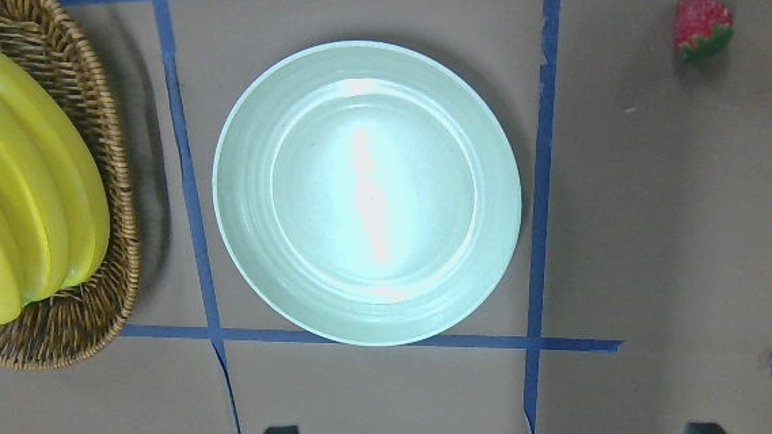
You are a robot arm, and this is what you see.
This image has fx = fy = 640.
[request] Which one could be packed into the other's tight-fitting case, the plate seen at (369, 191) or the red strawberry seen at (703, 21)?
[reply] the red strawberry
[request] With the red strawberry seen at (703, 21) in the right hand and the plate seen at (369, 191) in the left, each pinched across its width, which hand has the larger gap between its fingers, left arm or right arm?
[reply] left arm
